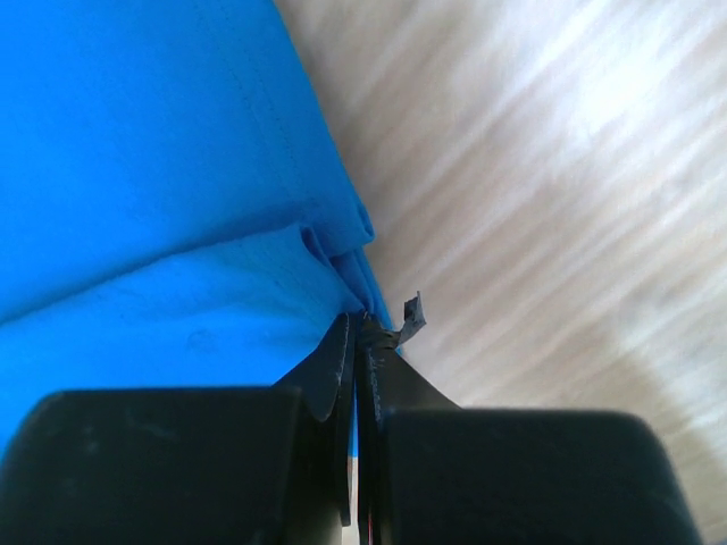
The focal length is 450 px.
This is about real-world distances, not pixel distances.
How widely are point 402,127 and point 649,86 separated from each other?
0.063 m

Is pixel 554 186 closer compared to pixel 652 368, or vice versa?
pixel 554 186

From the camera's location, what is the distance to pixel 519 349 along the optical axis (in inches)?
5.99

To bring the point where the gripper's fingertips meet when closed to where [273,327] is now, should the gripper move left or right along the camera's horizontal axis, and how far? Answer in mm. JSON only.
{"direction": "left", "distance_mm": 31}

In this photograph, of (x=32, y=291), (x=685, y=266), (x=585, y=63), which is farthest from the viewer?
(x=32, y=291)

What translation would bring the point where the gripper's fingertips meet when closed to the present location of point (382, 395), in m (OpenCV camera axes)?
(0.006, 0.005, -0.068)

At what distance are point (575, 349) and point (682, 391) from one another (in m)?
0.041

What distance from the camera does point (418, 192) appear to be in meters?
0.132

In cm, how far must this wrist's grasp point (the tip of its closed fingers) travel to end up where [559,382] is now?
7.5

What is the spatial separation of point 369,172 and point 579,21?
6.5 centimetres

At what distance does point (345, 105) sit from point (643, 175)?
85 millimetres

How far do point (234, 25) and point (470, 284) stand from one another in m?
0.102

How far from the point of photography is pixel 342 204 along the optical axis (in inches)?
5.51

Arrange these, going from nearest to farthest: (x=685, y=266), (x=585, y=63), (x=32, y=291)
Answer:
(x=585, y=63) < (x=685, y=266) < (x=32, y=291)

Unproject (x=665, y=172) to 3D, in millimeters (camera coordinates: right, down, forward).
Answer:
(82, -27, 121)

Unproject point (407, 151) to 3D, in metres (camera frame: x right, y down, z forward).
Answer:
(0.012, -0.035, 0.128)

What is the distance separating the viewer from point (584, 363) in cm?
15.1

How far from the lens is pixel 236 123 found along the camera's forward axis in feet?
0.436

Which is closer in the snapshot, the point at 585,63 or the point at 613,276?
the point at 585,63

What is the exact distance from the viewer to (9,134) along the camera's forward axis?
0.452ft

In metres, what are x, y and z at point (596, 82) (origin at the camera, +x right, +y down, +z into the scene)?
(0.059, -0.049, 0.113)

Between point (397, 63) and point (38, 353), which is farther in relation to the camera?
point (38, 353)

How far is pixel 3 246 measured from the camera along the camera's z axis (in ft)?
0.514

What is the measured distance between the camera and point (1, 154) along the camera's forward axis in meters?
0.141

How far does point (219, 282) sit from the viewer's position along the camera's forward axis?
0.157 metres

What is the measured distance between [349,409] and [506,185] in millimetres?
83

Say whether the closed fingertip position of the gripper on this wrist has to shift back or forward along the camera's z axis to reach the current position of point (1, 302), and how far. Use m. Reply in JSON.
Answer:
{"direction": "forward", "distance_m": 0.021}
